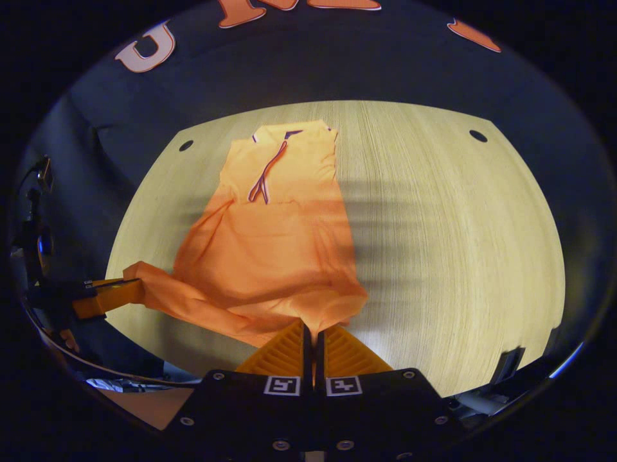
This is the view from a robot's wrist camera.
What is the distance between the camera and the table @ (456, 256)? approx. 223 mm
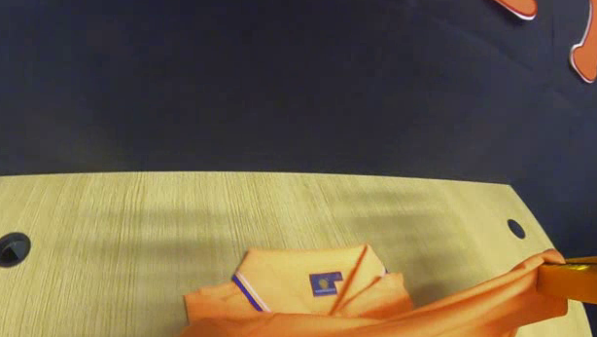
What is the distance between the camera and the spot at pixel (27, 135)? approx. 303 mm
